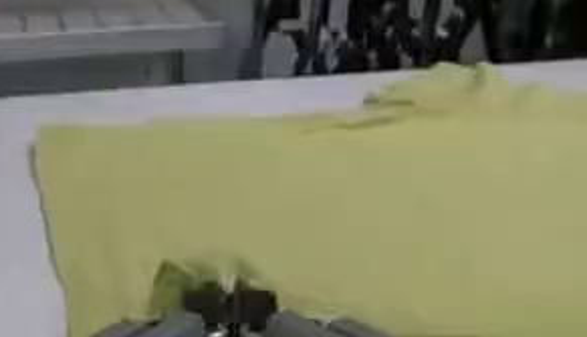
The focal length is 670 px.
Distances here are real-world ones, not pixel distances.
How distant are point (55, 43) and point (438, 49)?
81.4cm

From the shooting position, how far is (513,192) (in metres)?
0.43

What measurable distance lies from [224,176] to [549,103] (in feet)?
1.01

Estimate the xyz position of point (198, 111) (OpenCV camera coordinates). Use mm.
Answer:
(-76, -45, 521)

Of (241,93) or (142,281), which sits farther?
(241,93)

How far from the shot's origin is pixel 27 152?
432 millimetres

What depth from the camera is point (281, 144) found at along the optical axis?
18.78 inches

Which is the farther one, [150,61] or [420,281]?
[150,61]

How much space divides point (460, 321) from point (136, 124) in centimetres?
28.0

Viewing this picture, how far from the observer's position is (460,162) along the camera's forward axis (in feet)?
1.54

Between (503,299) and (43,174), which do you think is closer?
(503,299)

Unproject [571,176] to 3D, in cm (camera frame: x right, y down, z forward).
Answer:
(17.6, 0.4, 46.1)

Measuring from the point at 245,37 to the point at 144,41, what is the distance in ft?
0.51

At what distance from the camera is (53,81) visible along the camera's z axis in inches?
50.59

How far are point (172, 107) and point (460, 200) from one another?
0.23m

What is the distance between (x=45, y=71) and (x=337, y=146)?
954 mm

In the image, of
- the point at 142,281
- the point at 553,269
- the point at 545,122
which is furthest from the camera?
the point at 545,122

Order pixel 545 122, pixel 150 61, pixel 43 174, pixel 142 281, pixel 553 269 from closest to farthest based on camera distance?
1. pixel 142 281
2. pixel 553 269
3. pixel 43 174
4. pixel 545 122
5. pixel 150 61

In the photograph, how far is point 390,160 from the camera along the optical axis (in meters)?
0.47

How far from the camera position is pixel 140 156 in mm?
435

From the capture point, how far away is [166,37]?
1000 millimetres

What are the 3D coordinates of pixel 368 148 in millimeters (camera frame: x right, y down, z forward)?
(50, -15, 482)

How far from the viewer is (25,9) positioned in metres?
1.06
